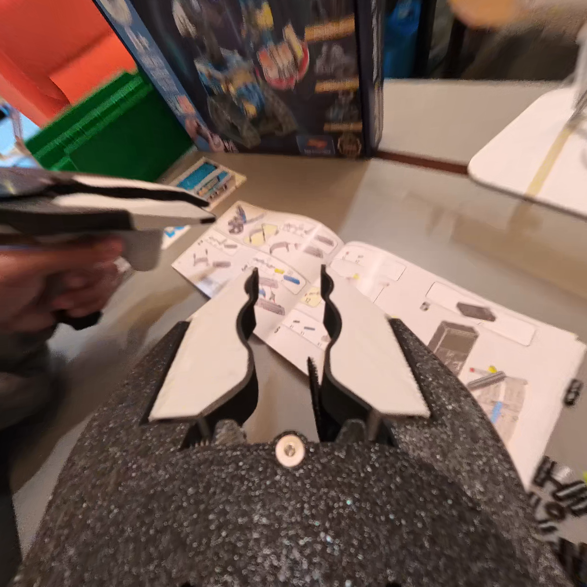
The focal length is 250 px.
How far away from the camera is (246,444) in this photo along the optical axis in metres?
0.05

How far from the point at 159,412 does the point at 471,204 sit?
0.971ft

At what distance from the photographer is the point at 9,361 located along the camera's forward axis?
211 millimetres

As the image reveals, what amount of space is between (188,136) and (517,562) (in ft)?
1.92

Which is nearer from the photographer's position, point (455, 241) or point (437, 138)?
point (455, 241)

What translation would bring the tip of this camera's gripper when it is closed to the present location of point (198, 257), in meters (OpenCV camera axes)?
(-0.116, -0.029, 0.150)

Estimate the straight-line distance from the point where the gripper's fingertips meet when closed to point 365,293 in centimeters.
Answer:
8.4

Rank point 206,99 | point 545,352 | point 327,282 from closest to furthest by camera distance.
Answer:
1. point 327,282
2. point 545,352
3. point 206,99

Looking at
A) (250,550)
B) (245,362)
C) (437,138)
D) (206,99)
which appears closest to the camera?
(250,550)

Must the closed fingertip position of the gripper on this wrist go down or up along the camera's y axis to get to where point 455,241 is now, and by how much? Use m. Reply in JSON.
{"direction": "up", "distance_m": 0.032}

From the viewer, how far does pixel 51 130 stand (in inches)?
17.74

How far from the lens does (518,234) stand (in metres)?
0.21

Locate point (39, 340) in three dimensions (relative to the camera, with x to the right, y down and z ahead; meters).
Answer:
(-0.219, 0.040, 0.212)

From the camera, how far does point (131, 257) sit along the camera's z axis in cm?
20.2

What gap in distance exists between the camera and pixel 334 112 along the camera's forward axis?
0.910 ft

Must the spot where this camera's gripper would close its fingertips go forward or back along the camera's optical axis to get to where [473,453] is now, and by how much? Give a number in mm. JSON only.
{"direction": "back", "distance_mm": 98}

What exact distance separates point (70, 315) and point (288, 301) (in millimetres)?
189

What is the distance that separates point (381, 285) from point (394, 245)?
58 millimetres

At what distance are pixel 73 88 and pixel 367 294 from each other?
67.7 centimetres

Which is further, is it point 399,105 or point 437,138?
point 399,105

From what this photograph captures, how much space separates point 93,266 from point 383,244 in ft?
0.85

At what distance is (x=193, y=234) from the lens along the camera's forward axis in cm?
33.7

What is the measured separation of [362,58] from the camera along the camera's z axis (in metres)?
0.22

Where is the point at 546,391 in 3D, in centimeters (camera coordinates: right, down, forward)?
(15.8, 6.1, 15.3)

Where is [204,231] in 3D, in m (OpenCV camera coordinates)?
(-0.121, -0.083, 0.332)

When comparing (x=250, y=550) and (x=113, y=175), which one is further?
(x=113, y=175)

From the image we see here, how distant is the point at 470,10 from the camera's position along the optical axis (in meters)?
0.17
